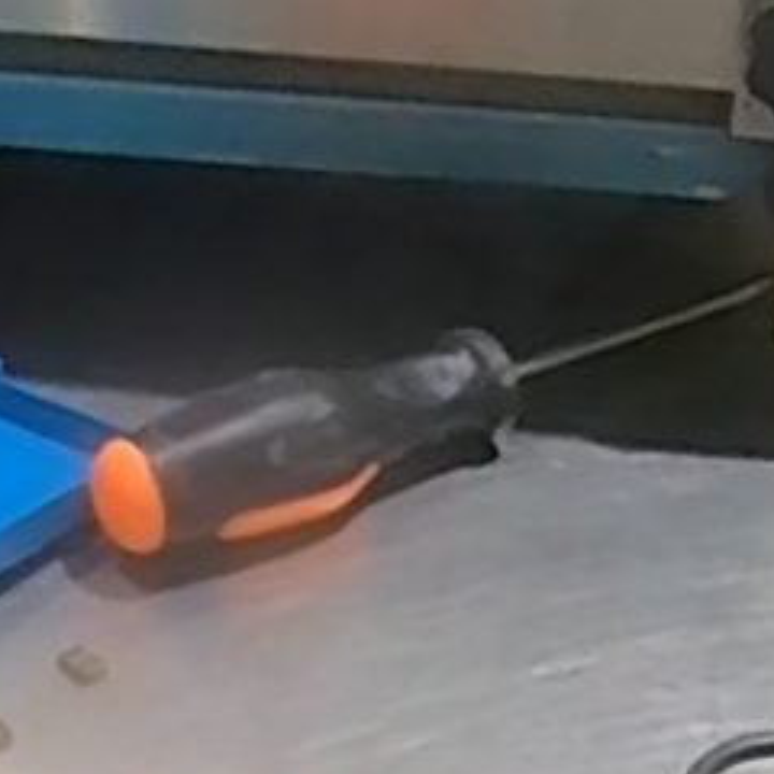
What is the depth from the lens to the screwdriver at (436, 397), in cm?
39.9
